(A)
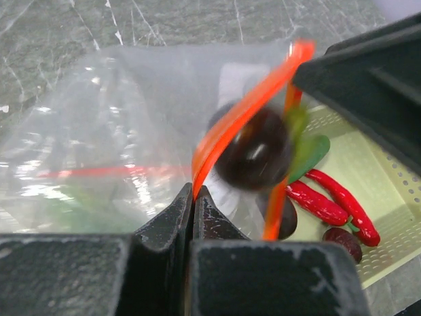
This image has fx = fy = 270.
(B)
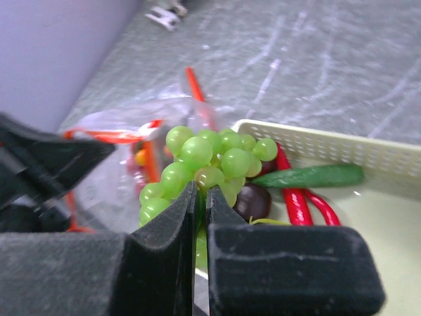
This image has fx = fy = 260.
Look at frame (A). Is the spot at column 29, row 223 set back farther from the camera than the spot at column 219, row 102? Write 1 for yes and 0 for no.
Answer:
0
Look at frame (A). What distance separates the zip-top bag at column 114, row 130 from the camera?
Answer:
37.6 cm
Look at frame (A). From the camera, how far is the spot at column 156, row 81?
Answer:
42.2 cm
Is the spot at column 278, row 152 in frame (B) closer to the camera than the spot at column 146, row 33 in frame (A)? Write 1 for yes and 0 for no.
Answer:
1
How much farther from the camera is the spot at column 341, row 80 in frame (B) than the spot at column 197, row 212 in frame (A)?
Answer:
31.0 cm
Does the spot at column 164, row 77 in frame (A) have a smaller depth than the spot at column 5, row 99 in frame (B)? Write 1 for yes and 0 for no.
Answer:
1
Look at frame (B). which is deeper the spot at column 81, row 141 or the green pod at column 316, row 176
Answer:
the green pod at column 316, row 176
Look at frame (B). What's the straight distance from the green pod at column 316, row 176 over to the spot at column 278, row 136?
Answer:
7.2 cm
